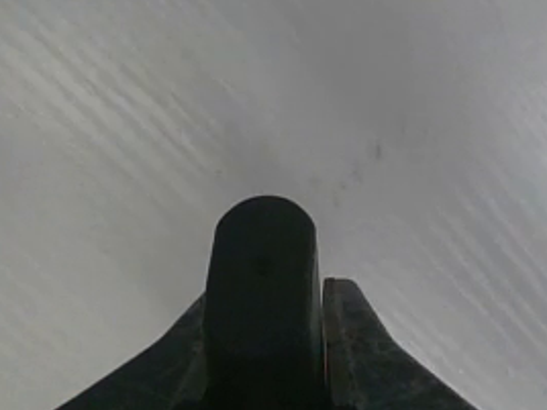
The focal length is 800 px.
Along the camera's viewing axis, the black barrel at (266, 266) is 9 cm out.
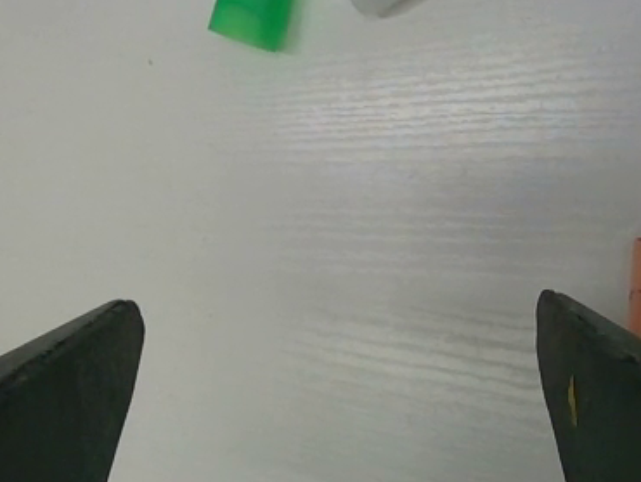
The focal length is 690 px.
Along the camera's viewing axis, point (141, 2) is 27 cm out.
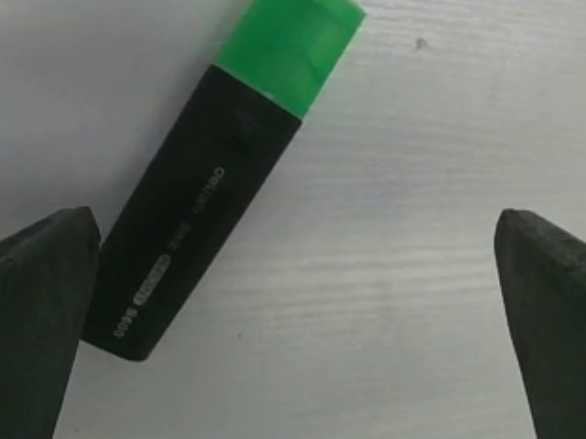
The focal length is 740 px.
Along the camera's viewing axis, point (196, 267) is 18 cm out.
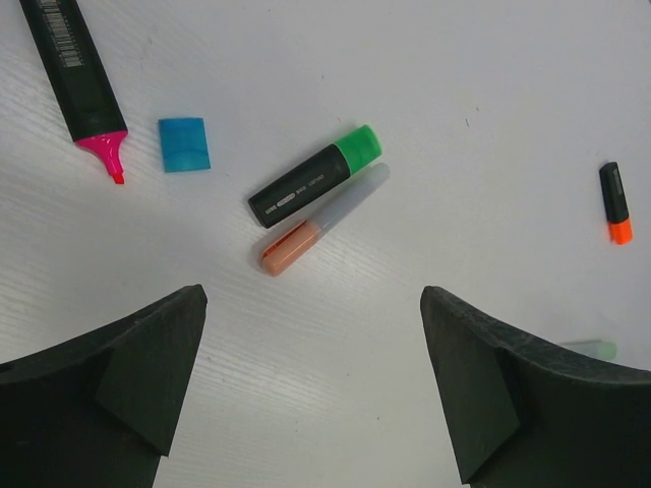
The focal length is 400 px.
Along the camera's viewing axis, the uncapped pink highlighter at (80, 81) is 20 cm out.
